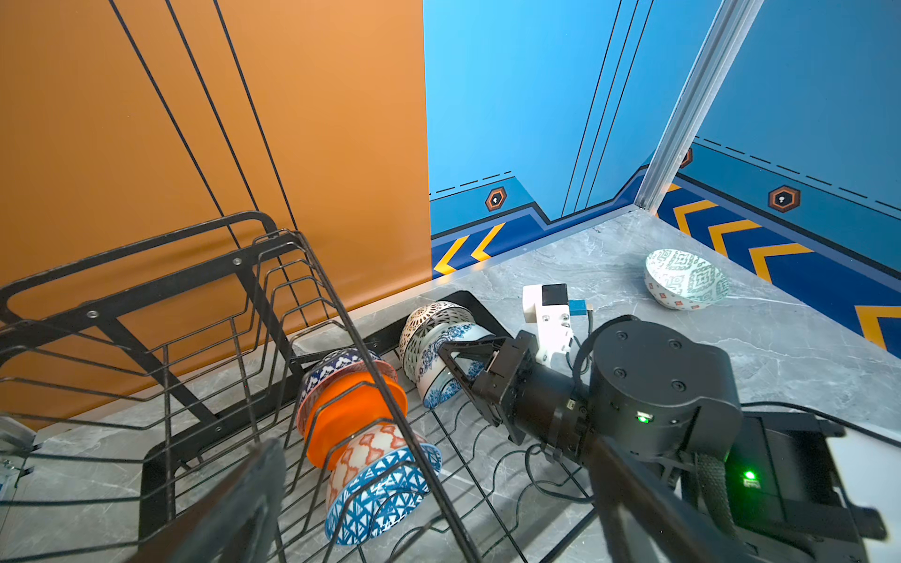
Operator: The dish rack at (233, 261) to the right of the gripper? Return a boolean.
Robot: false
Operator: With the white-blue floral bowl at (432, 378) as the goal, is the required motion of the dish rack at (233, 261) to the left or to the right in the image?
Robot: right
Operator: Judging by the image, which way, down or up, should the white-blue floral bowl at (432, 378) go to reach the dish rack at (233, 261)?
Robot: up
